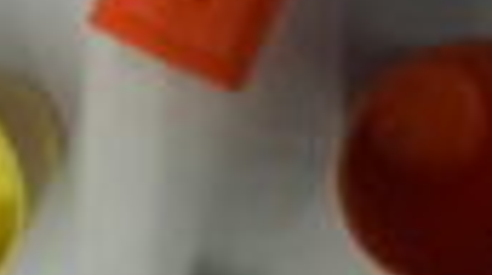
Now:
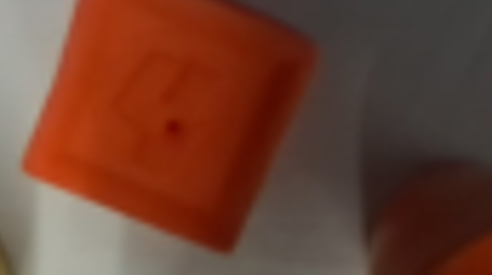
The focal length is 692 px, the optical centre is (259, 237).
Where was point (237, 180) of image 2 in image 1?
[246, 35]
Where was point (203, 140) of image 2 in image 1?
[222, 4]
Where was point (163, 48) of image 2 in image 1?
out of view
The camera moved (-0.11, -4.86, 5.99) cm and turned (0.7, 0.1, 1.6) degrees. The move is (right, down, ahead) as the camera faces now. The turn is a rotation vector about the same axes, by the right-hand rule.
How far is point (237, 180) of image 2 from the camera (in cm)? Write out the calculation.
Match in image 1: (246, 35)
Lens distortion: small
Corrected for the turn = (246, 35) rotated by (-0.7, -0.1, -1.6) degrees = (239, 45)
Parallax in y = 45 - 180 = -135 px
Pixels from centre = 45 - 237 = -192 px
Depth = (focal length * move down - pixels from centre * move ahead) / parallax = (692 * (-4.86) - (-192) * 5.99) / (-135) = (-3363.12 - (-1150.08)) / (-135) = -2213.04 / (-135) = 16.4 cm
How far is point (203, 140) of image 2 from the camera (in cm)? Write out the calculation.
Match in image 1: (222, 4)
Lens distortion: small
Corrected for the turn = (222, 4) rotated by (-0.7, -0.1, -1.6) degrees = (215, 14)
Parallax in y = 14 - 140 = -126 px
Pixels from centre = 14 - 237 = -223 px
Depth = (focal length * move down - pixels from centre * move ahead) / parallax = (692 * (-4.86) - (-223) * 5.99) / (-126) = (-3363.12 - (-1335.77)) / (-126) = -2027.35 / (-126) = 16.1 cm
